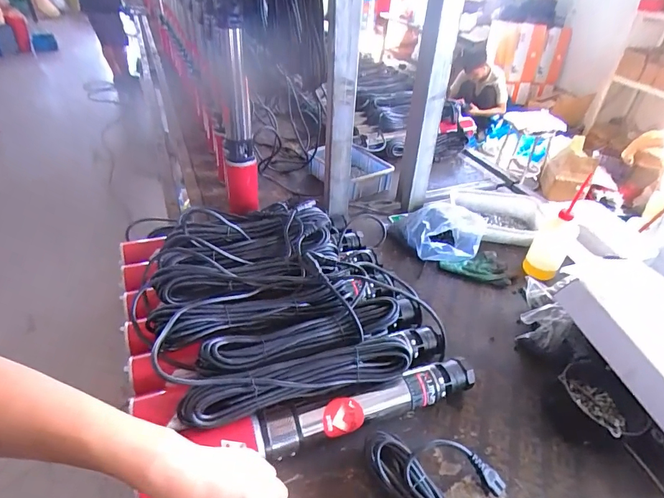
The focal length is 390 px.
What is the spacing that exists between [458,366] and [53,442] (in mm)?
572

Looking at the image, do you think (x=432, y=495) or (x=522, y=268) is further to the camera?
(x=522, y=268)

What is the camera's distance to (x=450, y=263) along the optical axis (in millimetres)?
967

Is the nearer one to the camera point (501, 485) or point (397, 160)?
point (501, 485)

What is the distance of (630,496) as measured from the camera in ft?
1.911

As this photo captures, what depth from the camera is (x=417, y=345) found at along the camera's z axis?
0.716 m

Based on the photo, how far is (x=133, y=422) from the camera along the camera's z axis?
362 millimetres

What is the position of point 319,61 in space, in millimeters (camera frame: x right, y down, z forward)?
(-30, -443, 929)

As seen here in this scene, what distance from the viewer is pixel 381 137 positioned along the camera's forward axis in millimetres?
1432

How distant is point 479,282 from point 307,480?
1.966ft

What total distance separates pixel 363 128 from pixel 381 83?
14.84 inches

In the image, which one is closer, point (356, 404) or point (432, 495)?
point (432, 495)

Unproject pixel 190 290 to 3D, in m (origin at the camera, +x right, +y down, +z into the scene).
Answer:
(-0.255, 0.074, 0.705)

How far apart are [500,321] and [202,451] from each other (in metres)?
0.678

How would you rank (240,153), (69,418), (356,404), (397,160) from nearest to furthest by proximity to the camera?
(69,418)
(356,404)
(240,153)
(397,160)

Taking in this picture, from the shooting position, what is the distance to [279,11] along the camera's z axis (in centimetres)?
105.8

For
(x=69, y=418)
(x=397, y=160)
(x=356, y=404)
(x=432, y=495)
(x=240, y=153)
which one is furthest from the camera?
(x=397, y=160)

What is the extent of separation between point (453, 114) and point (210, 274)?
4.436ft

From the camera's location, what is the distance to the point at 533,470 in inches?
23.55

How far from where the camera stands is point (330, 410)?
1.938 ft

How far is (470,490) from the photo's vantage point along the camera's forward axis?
0.574 metres

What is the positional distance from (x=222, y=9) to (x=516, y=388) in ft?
3.099

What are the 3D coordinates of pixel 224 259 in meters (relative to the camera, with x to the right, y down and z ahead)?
(-0.209, 0.020, 0.760)
